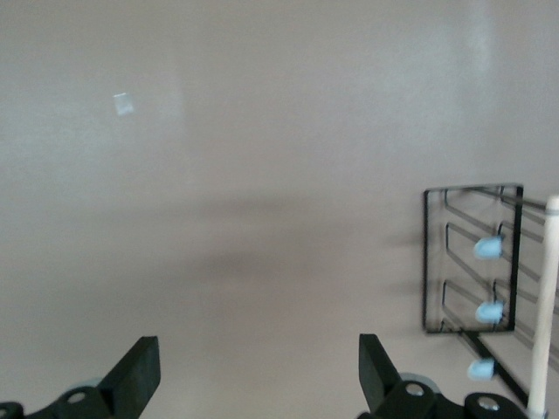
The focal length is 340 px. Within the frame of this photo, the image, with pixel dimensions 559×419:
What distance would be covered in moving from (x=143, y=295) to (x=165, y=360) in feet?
0.407

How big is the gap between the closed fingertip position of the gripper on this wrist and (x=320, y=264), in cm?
36.8

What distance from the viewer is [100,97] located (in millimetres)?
502

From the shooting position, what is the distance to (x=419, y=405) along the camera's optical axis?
0.316 ft

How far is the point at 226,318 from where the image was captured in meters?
0.560

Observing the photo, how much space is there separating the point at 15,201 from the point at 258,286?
0.423 m

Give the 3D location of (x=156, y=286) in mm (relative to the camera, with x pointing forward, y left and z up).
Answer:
(560, 208, -122)

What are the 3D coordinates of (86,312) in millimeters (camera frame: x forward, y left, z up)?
(583, 339, -173)

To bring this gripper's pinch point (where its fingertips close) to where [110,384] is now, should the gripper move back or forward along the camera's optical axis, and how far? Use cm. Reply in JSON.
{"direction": "back", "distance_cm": 5.0}

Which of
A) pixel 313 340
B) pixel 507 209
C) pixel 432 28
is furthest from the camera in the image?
pixel 313 340

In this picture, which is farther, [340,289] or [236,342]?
[236,342]

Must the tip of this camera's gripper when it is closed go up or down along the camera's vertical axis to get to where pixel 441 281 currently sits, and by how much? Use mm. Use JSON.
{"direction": "down", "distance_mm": 42}

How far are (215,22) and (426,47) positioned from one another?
0.952 ft

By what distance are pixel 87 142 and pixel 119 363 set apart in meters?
0.490

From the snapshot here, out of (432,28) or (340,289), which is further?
(340,289)

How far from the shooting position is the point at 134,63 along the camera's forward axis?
0.488 metres

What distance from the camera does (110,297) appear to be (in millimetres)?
572

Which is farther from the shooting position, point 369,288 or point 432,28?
point 369,288

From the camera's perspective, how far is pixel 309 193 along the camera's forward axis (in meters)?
0.504

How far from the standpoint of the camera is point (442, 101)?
0.461 m

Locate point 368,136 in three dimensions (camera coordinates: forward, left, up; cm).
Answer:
(48.0, -12.2, 10.9)

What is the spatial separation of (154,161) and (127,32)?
18.4cm

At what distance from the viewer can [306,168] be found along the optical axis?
1.631ft

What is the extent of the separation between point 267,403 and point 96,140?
520mm

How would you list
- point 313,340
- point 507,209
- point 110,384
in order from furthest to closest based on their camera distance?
point 313,340, point 507,209, point 110,384

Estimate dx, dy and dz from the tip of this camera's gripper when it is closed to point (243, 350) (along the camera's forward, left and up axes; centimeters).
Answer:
(40.5, 5.6, -16.9)

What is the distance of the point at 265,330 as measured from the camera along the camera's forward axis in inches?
21.98
